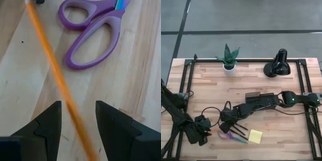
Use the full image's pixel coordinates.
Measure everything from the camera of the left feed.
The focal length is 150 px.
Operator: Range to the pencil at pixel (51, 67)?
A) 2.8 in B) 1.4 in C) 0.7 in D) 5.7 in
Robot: D) 5.7 in
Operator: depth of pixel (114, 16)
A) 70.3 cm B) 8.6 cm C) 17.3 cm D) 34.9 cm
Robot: C) 17.3 cm
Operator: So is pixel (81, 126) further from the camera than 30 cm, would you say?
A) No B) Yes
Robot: A) No
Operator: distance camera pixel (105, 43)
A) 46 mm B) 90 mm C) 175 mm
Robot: C) 175 mm
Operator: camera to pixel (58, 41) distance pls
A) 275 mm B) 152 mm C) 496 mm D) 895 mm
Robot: B) 152 mm
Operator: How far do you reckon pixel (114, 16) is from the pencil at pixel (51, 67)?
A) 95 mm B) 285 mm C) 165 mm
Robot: A) 95 mm
